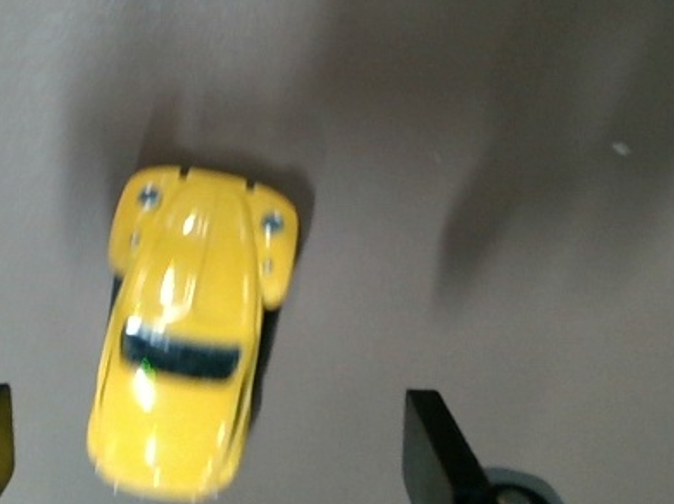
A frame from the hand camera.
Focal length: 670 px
### For a straight-on approach to the car located at (182, 330), what lateral and vertical repositioning does the gripper need first (centimetres)? Reply in plain English.
0.7 cm to the left and 2.0 cm up in the gripper's frame.

### Tell me the distance from the camera to the car located at (182, 330). Report lengths in centimetres. Tell me briefly.
15.8 cm from the camera.

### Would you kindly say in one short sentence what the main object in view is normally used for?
It is normally used as a toy for play.

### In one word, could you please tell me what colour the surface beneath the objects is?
Grey

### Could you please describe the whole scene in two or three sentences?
A shiny yellow toy car with a dark window sits on a plain greyish surface, seen from above. Soft shadows fall across the surface, and parts of what looks like a gripper show at the lower edges of the picture.

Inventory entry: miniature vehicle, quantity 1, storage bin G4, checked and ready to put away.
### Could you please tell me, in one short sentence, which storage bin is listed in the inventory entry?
The listed storage bin is G4.

